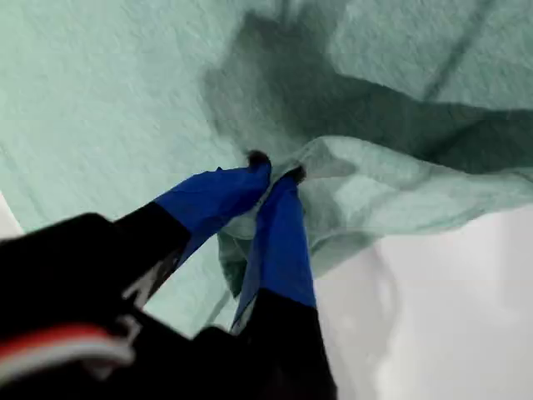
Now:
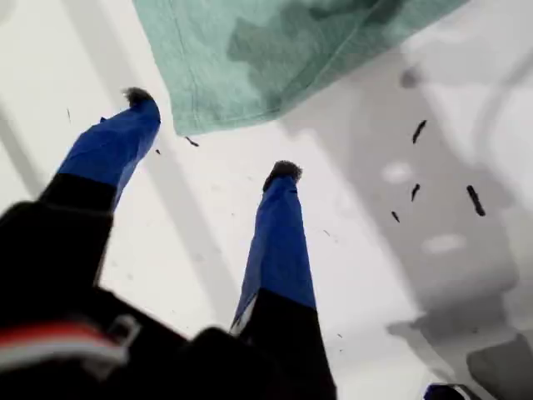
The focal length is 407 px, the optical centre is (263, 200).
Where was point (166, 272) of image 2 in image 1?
out of view
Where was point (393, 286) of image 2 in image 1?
out of view
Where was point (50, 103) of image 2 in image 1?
out of view
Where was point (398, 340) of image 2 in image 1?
out of view
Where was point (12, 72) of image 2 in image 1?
out of view
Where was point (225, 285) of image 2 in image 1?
out of view
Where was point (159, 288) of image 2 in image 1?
out of view
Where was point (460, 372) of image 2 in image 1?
out of view
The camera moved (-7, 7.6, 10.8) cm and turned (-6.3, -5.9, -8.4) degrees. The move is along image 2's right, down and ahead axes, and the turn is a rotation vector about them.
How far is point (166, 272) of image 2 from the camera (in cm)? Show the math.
Same point in image 1: out of view, so can't triangulate
Depth by eye ≈ 29.9 cm
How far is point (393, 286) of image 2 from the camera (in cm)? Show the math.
Same point in image 1: out of view, so can't triangulate
Depth by eye ≈ 21.1 cm
